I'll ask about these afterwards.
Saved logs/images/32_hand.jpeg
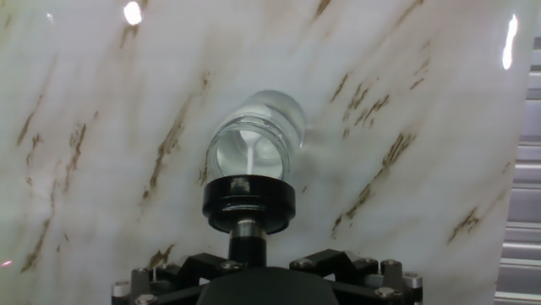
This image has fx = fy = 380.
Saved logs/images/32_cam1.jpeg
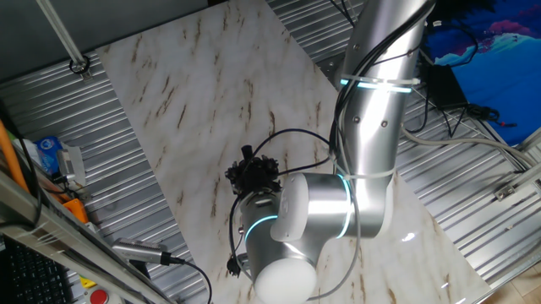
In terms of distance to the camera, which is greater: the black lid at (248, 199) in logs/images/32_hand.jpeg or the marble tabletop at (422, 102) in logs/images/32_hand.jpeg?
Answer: The marble tabletop
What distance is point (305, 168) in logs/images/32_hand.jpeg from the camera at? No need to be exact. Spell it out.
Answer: Thirty-seven centimetres
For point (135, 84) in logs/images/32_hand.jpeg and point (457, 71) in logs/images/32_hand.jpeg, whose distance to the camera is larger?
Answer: Point (135, 84) in logs/images/32_hand.jpeg
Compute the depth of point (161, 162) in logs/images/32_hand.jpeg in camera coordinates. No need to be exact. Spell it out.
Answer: Thirty-nine centimetres
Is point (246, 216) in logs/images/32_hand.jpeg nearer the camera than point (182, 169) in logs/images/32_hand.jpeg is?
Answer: Yes
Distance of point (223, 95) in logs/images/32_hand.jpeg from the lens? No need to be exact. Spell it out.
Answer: Thirty-six centimetres
